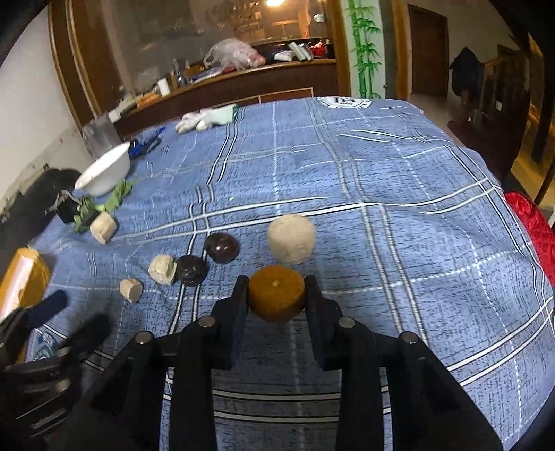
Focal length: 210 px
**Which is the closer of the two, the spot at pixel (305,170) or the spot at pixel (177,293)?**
The spot at pixel (177,293)

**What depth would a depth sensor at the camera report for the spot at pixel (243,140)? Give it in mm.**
324 mm

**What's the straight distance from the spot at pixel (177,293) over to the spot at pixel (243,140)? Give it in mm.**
260 mm

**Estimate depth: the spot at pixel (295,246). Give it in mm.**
141 mm

